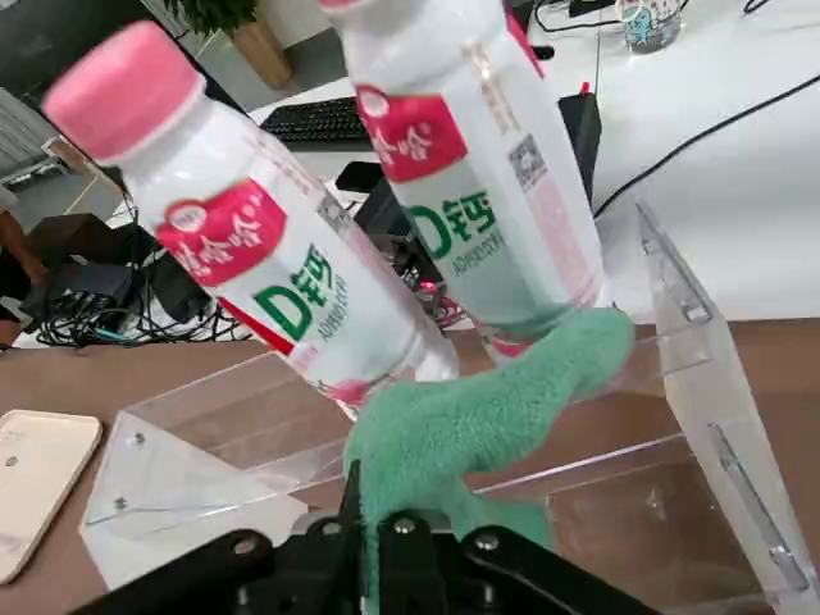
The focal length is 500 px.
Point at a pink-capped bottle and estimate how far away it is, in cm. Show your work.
Location: (254, 227)
Edges: (201, 285), (312, 174)
Size in pixels = sqrt((312 - 201)^2 + (285 - 174)^2) = 157 px
Physical size ≈ 5.3 cm
Distance from the camera = focal length * physical size / size in pixels = 500 * 5.3 / 157 = 16.9 cm
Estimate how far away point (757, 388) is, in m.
0.372
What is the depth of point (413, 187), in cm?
15.3
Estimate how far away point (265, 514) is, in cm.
42.3
